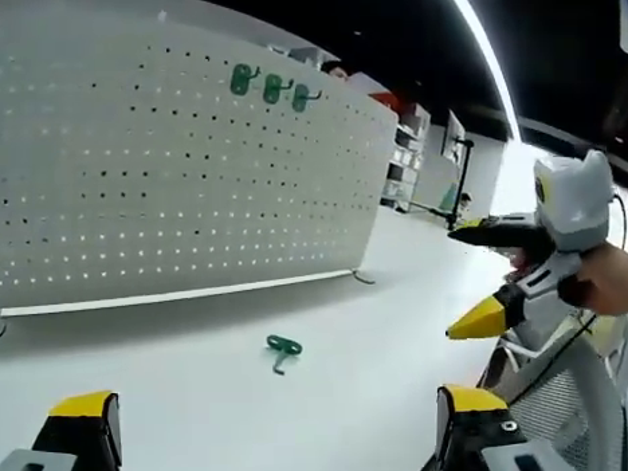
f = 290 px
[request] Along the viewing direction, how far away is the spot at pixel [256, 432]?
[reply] Around 205 mm
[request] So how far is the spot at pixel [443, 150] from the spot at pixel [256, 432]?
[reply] Around 2085 mm
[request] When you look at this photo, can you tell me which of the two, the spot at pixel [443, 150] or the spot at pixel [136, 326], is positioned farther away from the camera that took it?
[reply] The spot at pixel [443, 150]
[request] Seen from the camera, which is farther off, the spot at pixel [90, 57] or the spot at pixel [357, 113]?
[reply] The spot at pixel [357, 113]
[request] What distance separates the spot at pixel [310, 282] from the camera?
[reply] Around 543 mm
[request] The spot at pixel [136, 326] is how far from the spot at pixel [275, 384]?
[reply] Around 186 mm
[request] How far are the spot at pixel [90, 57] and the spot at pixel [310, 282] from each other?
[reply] Around 512 mm
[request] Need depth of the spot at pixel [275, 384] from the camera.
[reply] Around 271 mm
